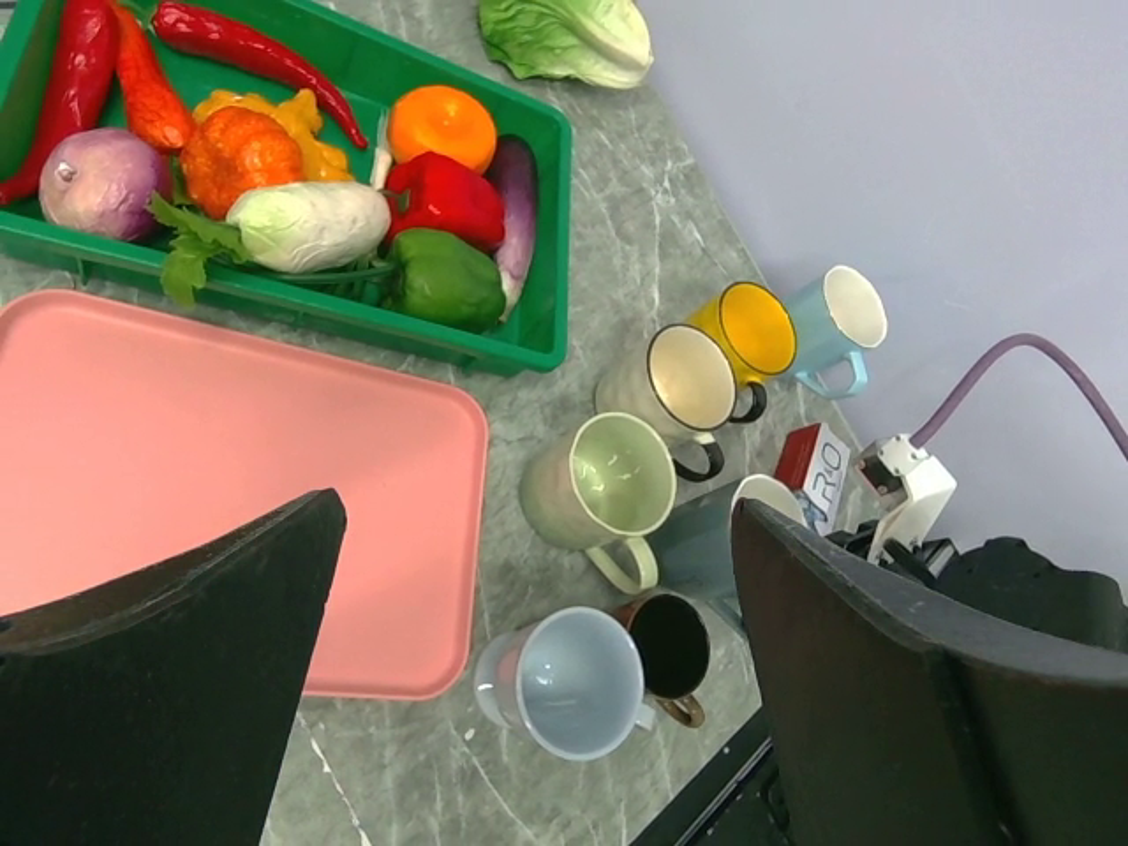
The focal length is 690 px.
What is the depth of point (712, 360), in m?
0.565
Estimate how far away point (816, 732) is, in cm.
9.9
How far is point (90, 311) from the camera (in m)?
0.420
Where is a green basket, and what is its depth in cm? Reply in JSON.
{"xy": [371, 62], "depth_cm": 53.6}
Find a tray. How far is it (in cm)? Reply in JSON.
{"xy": [159, 430], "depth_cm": 42.1}
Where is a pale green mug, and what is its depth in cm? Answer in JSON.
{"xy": [601, 489], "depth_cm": 55.7}
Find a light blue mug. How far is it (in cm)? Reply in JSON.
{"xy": [836, 312], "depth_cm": 64.4}
